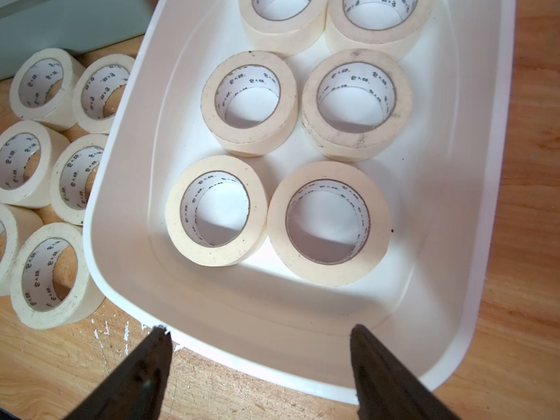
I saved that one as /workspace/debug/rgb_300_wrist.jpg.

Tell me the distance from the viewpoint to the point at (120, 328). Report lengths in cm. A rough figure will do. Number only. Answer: 26
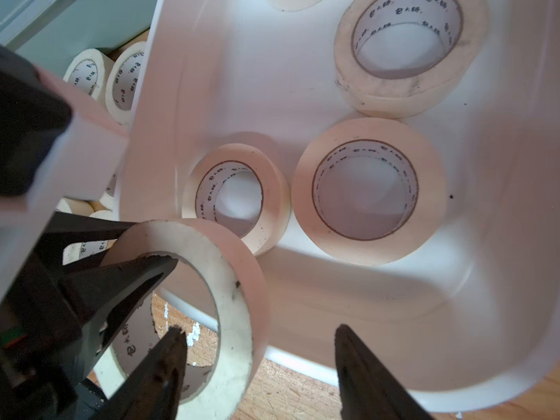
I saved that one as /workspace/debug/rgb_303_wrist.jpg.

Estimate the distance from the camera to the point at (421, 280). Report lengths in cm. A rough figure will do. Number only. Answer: 23
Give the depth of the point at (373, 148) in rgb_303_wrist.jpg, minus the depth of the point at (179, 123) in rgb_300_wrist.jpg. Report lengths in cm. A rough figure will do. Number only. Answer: -7
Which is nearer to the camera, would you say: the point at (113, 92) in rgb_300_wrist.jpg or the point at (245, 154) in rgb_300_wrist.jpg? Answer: point at (245, 154) in rgb_300_wrist.jpg
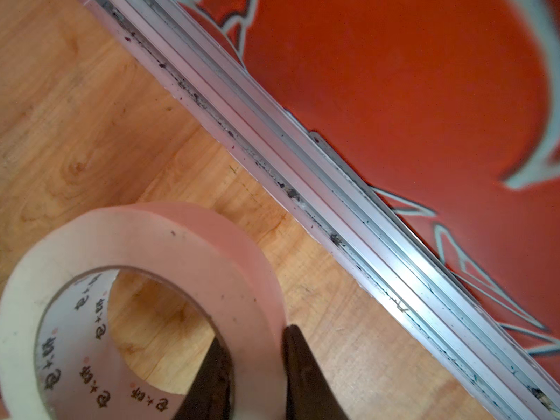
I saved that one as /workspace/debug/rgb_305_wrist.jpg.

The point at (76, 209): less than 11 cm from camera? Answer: No
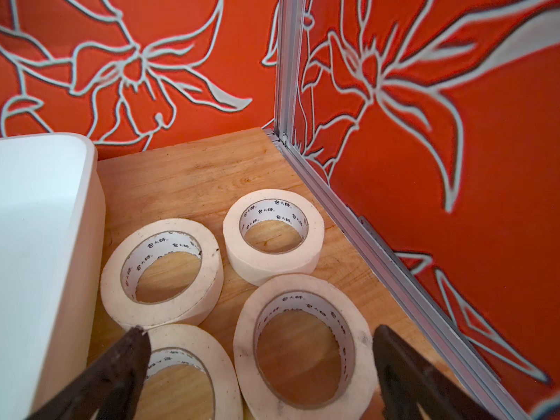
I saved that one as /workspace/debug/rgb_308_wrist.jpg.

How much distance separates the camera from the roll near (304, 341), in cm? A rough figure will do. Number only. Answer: 23
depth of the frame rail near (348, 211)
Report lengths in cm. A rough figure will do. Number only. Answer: 40
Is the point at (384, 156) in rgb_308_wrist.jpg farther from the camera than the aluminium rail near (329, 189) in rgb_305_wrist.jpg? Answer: Yes
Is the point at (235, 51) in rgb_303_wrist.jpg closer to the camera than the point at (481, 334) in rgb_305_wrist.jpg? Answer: No
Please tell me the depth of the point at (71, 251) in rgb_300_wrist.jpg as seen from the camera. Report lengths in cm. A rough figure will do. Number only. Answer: 28
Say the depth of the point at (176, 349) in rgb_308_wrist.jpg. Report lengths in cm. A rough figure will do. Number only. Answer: 18
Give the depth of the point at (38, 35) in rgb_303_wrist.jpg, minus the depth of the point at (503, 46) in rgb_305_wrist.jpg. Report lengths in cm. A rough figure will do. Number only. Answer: 21
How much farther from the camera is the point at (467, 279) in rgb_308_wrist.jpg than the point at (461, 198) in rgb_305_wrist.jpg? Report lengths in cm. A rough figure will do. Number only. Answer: 11
